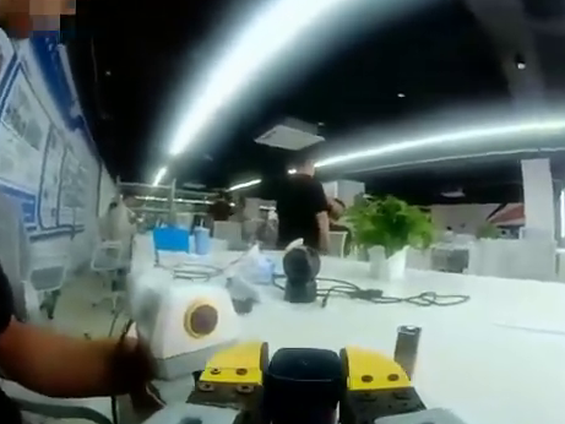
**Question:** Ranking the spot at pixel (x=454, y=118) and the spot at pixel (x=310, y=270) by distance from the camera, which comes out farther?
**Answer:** the spot at pixel (x=454, y=118)

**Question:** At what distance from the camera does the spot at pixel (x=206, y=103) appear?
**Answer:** about 3.28 meters

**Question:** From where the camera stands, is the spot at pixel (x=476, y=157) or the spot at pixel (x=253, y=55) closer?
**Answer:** the spot at pixel (x=253, y=55)

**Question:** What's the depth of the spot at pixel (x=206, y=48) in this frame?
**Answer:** about 2.22 meters

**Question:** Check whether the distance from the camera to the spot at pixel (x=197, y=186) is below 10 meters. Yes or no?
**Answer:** yes

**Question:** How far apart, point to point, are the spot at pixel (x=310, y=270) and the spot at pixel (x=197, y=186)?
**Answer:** about 4.89 meters

